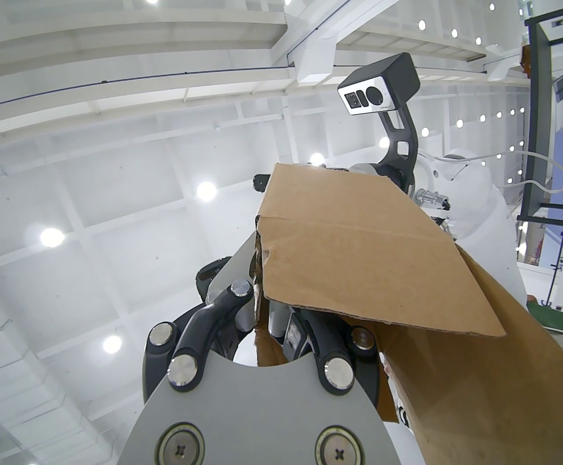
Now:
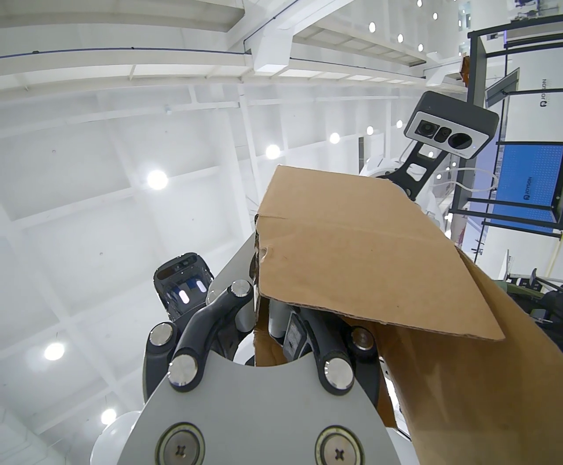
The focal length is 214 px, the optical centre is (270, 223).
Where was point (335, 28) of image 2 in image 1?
[381, 31]
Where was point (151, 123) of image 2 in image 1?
[203, 140]
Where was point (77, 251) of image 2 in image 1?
[138, 254]
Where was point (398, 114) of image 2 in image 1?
[458, 113]
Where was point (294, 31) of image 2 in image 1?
[336, 39]
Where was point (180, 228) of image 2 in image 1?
[227, 236]
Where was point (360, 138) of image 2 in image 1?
hidden
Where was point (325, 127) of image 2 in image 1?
[373, 131]
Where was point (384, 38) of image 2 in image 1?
[436, 34]
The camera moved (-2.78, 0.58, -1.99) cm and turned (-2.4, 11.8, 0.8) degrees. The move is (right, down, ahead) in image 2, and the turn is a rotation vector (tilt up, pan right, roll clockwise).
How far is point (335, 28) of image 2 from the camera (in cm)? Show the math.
In image 1: (381, 31)
Lens distortion: too large to triangulate
Depth by eye ≈ 319.0 cm
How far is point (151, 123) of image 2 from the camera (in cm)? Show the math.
In image 1: (203, 140)
Lens distortion: small
Without the rotation = (203, 140) rotated by (2.4, -11.8, -0.8) degrees = (147, 122)
Parallax in x = 147 − 151 = -4 px, too small to triangulate
Depth by eye ≈ 267.6 cm
